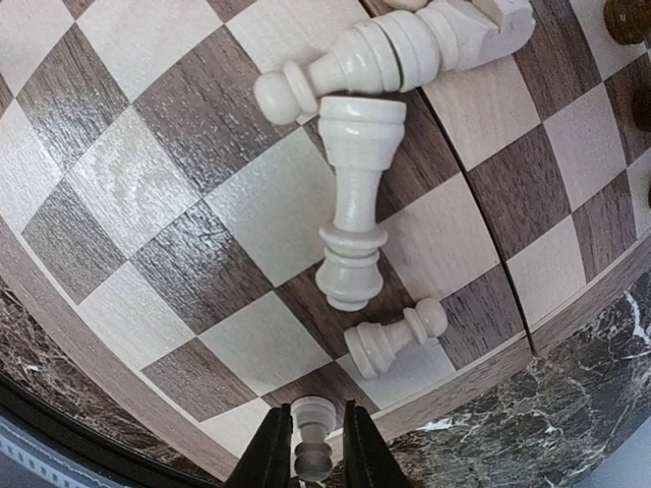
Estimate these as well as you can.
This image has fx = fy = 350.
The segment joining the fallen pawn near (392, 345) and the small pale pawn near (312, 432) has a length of 3.9 centimetres.
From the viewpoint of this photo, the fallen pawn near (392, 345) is 9.1 centimetres away.
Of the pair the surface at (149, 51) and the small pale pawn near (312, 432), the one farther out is the small pale pawn near (312, 432).
